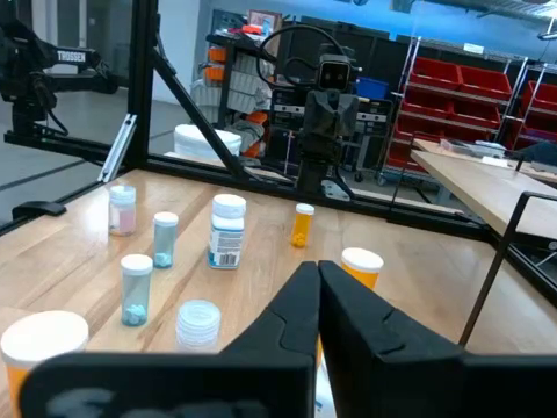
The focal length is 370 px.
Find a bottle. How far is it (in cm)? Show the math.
Location: (229, 204)
Endpoints: (223, 268), (230, 194)
Size in pixels = sqrt((230 - 223)^2 + (268 - 194)^2) = 74 px
Real size ≈ 9.0 cm
Depth = focal length * real size / size in pixels = 370 * 9.0 / 74 = 45.0 cm
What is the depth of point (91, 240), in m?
0.46
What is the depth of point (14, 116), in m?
0.75
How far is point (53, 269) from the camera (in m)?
0.39
